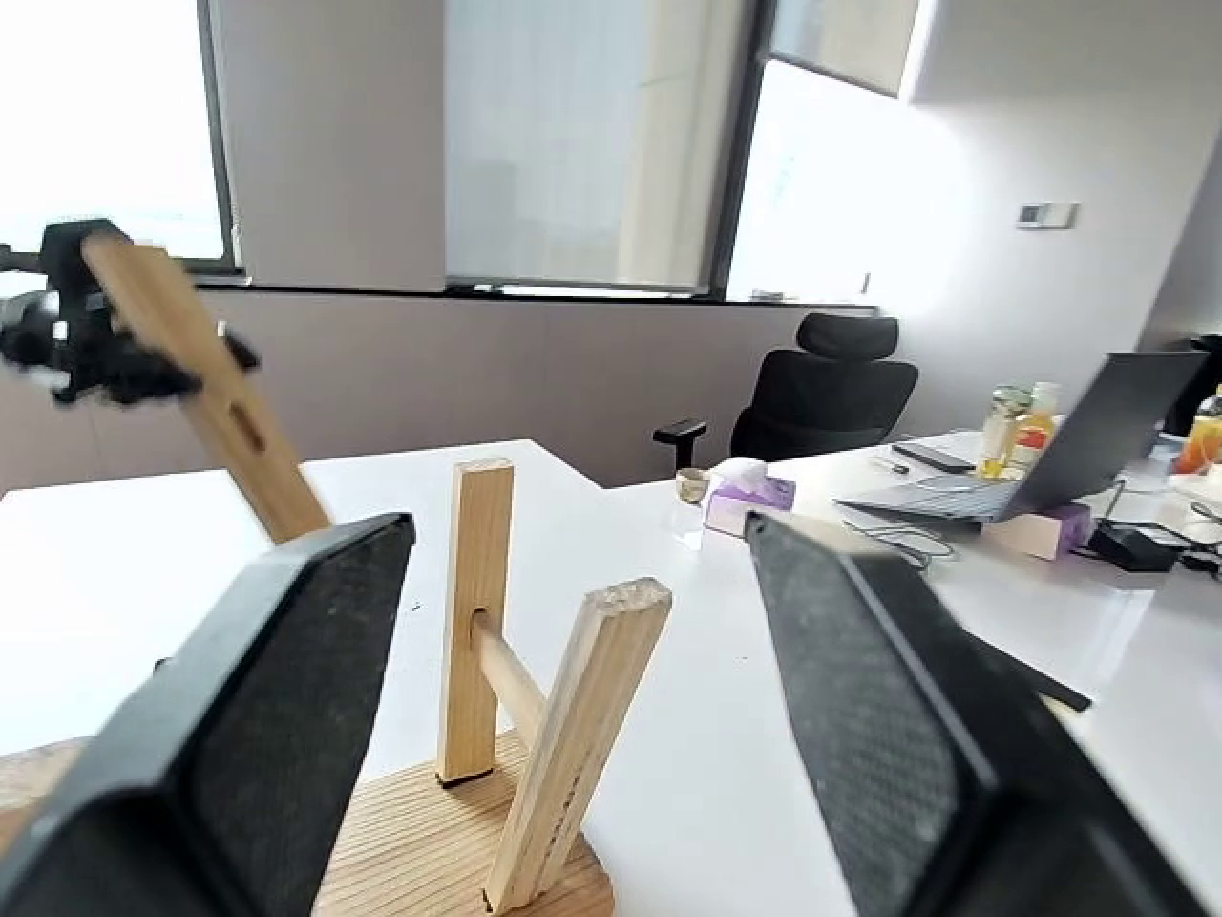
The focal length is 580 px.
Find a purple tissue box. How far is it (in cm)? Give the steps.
Pixel: (728, 505)
Endpoints: (707, 513), (792, 502)
Apparent size = √((792 - 707)² + (513 - 502)²) = 86 px
Physical size ≈ 11.6 cm
Depth = focal length · physical size / apparent size = 580 · 11.6 / 86 = 78.2 cm
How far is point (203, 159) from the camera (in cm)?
121.3
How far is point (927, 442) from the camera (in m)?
1.273
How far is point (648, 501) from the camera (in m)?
0.884
